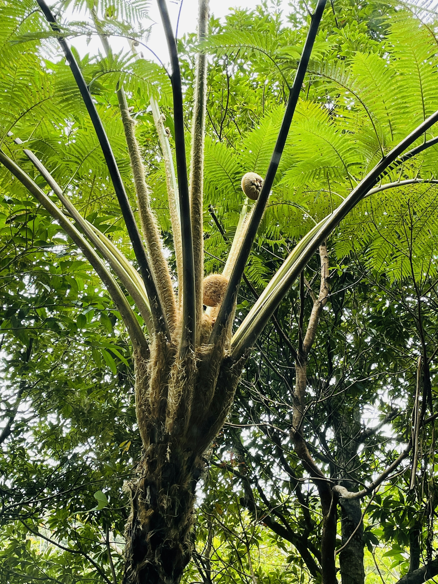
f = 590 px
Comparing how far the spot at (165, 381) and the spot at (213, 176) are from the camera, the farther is the spot at (213, 176).
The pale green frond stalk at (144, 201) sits 7.1 feet from the camera.
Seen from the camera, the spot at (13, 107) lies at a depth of 7.5 feet.
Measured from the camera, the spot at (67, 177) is 8.9 feet away.
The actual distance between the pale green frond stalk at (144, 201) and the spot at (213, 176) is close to 2.1 feet.
